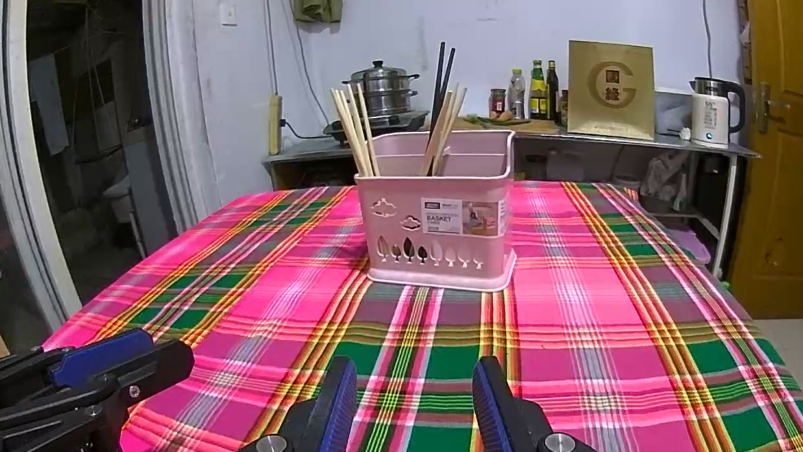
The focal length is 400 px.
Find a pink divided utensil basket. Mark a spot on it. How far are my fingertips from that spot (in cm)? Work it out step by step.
Where the fingertips would meet: at (415, 378), depth ≈ 12.9 cm
Pink divided utensil basket: at (433, 229), depth ≈ 36.9 cm
Forward = object depth - fingertip depth = 36.9 - 12.9 = 24.0 cm
Right of the fingertips ≈ 1.9 cm
Down from the fingertips ≈ -7.2 cm
Distance = √(forward² + right² + down²) = √(24.0² + 1.9² + (-7.2)²) = 25.1 cm
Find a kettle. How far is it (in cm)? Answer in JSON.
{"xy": [711, 121], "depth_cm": 96.8}
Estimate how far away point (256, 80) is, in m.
1.322
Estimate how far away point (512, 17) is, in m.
1.396
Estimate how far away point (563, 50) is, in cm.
139.9
